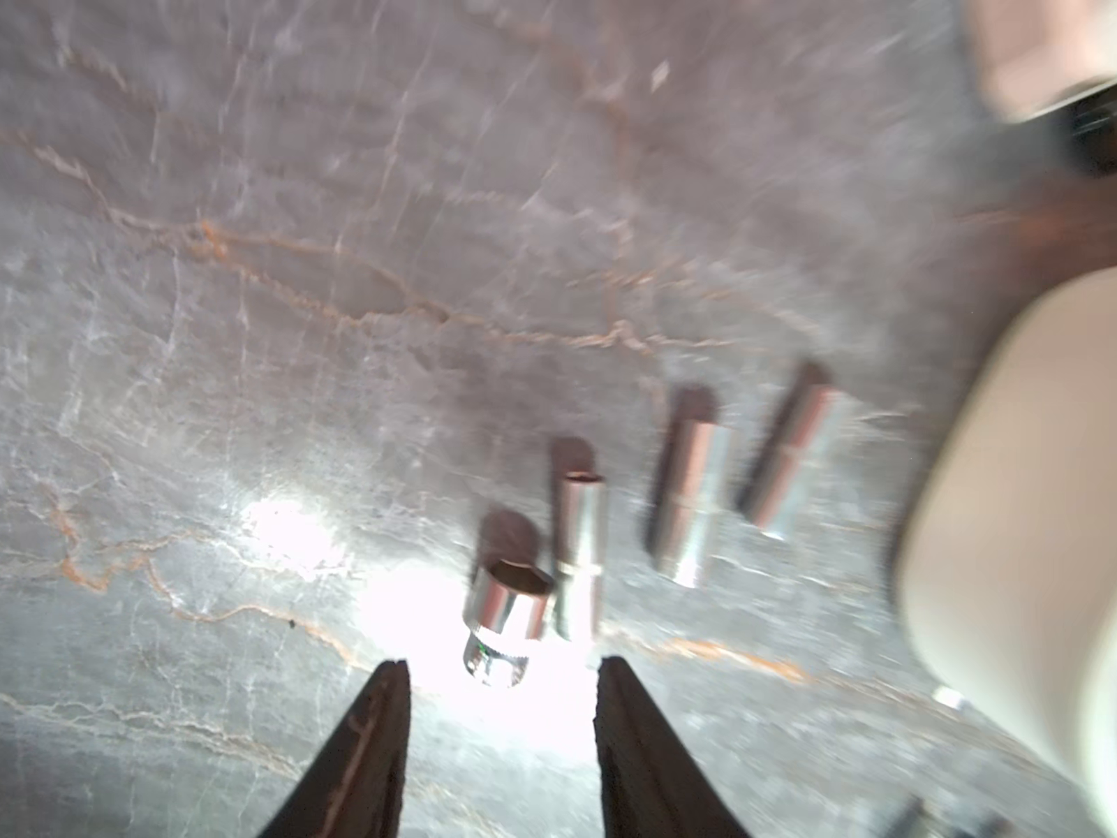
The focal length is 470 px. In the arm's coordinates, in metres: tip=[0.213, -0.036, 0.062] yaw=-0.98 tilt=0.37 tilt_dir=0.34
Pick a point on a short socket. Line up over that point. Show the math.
Short socket: at (506, 624)
Going straight down, the gripper lands at: (485, 571)
Offset right in the picture ≈ 0.005 m
Offset up in the picture ≈ -0.011 m
Picture right, in the arm's axes = (cos(yaw), sin(yaw)) = (cos(-0.98), sin(-0.98)) = (0.557, -0.830)
Picture up, in the arm's axes = (-sin(yaw), cos(yaw)) = (0.830, 0.557)
Move = offset right · picture right + offset up · picture up = 0.005 · (0.557, -0.830) + (-0.011) · (0.830, 0.557) = (-0.006, -0.010) m
Goal = tip + move = (0.213, -0.036) + (-0.006, -0.010) = (0.207, -0.046) m
Length of the move = √((-0.006)² + (-0.010)²) = 0.012 m
Lined up already (within 0.02 m)? 0.012 < 0.02, so yes
